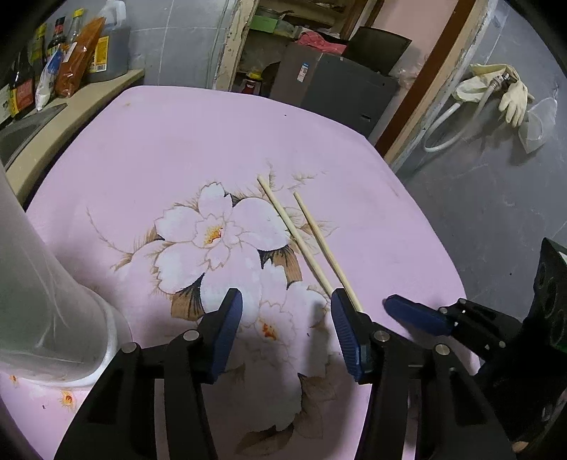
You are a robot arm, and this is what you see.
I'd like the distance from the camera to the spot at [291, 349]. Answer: 11.6 cm.
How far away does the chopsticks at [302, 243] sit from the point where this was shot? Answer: 16.6 cm.
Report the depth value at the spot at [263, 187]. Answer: 18.7 cm.
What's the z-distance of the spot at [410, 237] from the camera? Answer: 22.1 cm.
